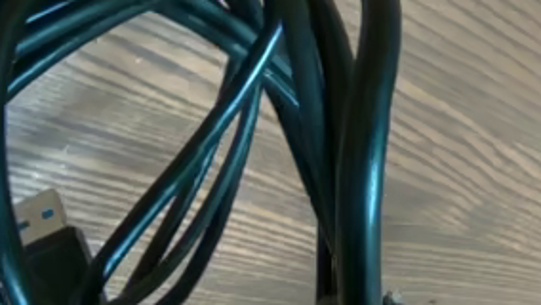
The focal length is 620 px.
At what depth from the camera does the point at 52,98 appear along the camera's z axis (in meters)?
0.232

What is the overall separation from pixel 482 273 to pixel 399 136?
165 millimetres

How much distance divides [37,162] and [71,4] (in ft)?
0.431

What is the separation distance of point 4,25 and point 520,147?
0.370 m

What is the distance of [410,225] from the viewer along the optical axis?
1.217 ft

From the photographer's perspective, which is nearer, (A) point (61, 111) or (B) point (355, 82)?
(B) point (355, 82)

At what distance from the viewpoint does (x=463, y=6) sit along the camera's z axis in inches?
12.87

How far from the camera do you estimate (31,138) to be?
0.233 m

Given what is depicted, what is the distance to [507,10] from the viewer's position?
0.349 m

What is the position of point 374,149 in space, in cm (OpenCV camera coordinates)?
(1.3, 0.0, 7.9)

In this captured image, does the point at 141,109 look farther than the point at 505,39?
No

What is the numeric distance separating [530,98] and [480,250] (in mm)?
114

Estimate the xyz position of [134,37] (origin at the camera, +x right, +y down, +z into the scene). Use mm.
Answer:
(-49, -43, 238)

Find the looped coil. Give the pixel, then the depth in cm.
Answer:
(126, 56), 24.0 cm

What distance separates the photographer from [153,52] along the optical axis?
0.801ft

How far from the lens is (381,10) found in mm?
85

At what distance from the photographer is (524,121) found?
0.401 metres

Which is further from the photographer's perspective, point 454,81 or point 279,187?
point 454,81

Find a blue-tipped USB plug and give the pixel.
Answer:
(50,227)
